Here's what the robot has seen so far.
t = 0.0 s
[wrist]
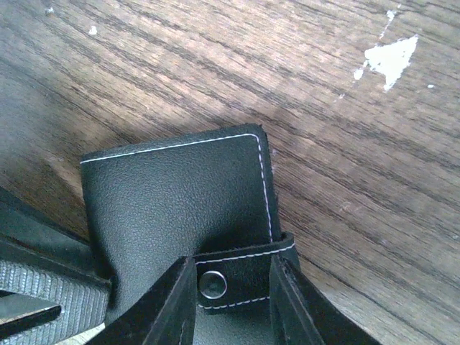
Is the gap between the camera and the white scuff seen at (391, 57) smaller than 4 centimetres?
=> nope
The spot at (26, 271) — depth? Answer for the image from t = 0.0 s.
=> about 8.8 centimetres
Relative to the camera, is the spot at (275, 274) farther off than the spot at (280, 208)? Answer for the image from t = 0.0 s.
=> nope
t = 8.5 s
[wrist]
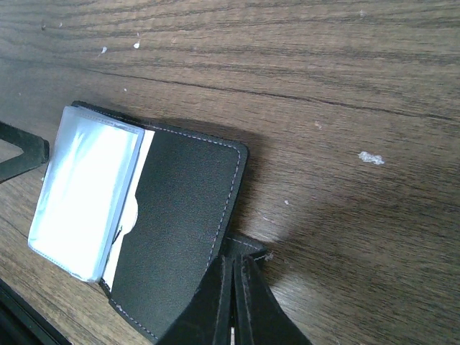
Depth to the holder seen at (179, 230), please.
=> about 13.4 centimetres
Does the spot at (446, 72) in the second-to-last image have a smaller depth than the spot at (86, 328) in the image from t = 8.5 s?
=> yep
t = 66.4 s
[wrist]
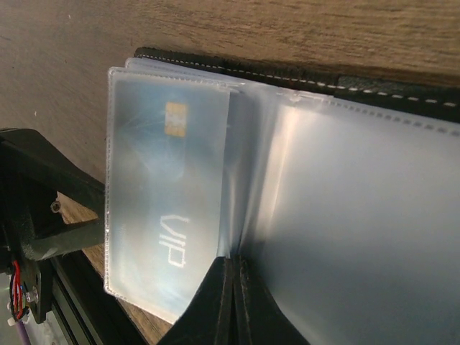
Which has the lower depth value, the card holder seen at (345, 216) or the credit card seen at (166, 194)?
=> the card holder
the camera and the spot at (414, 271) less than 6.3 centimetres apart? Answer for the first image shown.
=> nope
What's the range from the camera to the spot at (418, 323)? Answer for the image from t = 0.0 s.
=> about 10.1 centimetres
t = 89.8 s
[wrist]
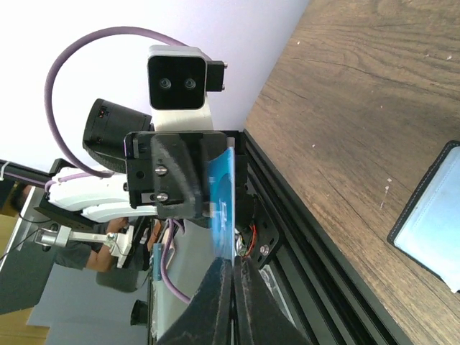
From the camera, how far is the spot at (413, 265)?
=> about 23.6 centimetres
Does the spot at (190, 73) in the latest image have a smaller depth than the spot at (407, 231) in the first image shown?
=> nope
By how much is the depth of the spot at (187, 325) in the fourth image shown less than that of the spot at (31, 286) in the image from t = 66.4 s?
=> 21.4 centimetres
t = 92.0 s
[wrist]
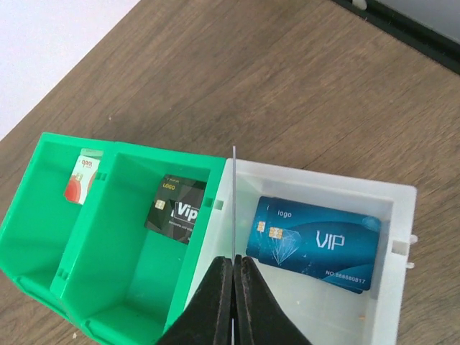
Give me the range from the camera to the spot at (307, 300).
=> about 22.6 centimetres
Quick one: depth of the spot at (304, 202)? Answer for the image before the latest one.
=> about 38.5 centimetres
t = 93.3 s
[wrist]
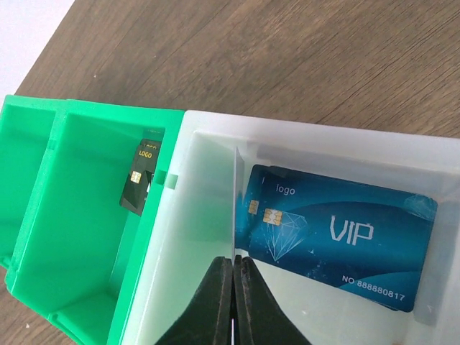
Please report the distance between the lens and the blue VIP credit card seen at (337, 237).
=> about 14.5 centimetres
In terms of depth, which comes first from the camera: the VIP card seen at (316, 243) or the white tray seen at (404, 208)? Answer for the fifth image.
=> the white tray
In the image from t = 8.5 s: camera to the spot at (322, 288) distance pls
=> about 11.5 centimetres
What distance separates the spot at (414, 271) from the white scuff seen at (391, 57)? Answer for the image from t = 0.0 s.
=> about 7.7 centimetres
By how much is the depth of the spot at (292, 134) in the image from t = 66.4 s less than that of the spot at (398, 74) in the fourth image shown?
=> 23.6 centimetres
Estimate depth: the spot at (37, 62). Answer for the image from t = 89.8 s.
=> about 56.6 centimetres
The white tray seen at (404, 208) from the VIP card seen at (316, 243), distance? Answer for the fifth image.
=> about 8.1 centimetres
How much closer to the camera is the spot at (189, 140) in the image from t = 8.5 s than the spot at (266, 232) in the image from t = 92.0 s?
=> 10.0 centimetres
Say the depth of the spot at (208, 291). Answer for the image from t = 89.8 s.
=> about 6.8 centimetres
